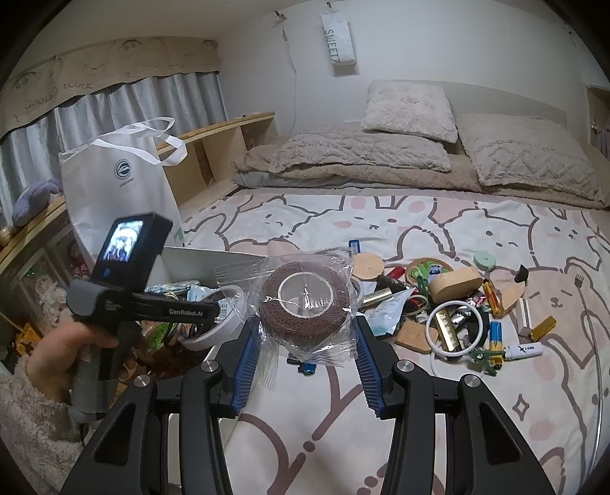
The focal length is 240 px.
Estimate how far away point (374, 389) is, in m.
0.073
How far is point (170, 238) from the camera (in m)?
0.529
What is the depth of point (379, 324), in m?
0.288
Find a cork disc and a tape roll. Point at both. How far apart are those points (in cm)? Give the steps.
Cork disc: pixel (367, 263), depth ~ 42.4 cm
Tape roll: pixel (305, 298), depth ~ 12.1 cm
Difference across the image ~ 11.2 cm
Depth difference = 42.4 - 12.1 = 30.3 cm
Straight-line distance = sqrt(difference across the image**2 + depth difference**2) = sqrt(11.2**2 + 30.3**2) = 32.3 cm
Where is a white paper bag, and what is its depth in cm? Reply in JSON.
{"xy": [113, 178], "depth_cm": 32.8}
